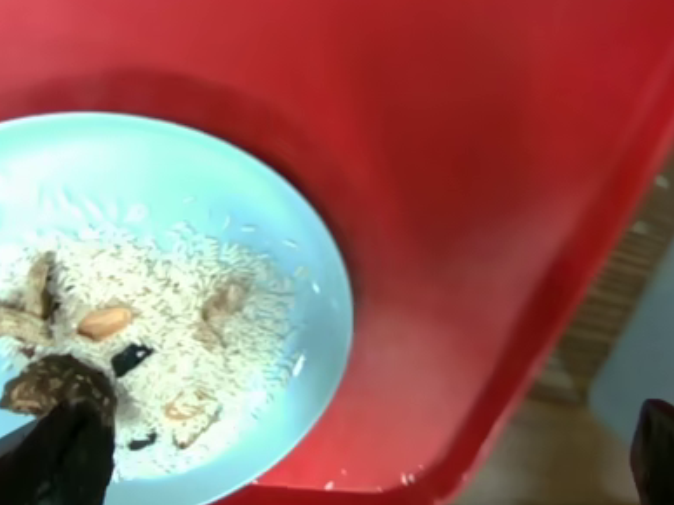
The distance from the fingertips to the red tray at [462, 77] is 17.1 centimeters.
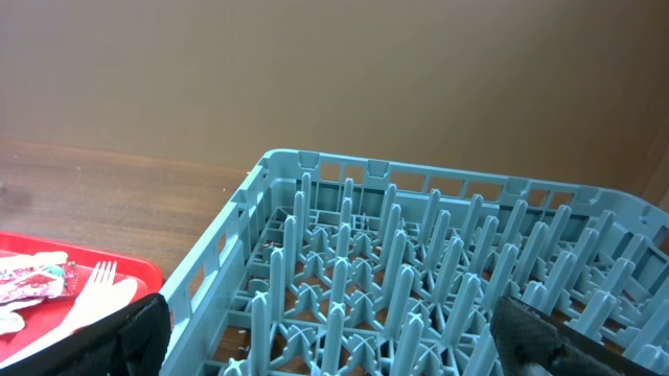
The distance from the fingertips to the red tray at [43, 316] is 33.7 centimeters.
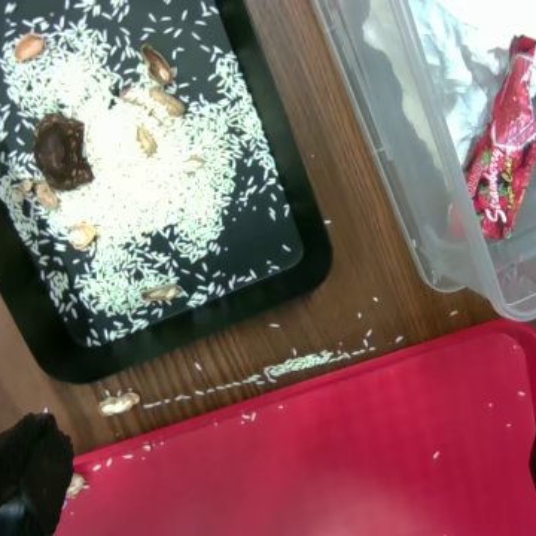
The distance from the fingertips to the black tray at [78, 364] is 25.8 centimeters.
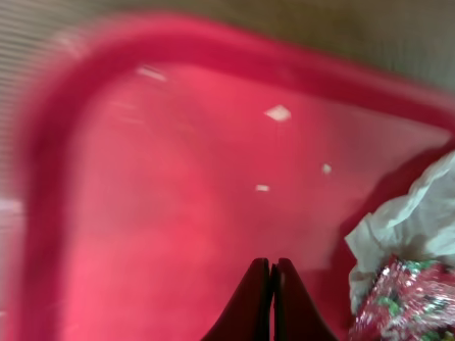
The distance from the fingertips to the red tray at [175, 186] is 5.0 centimeters.
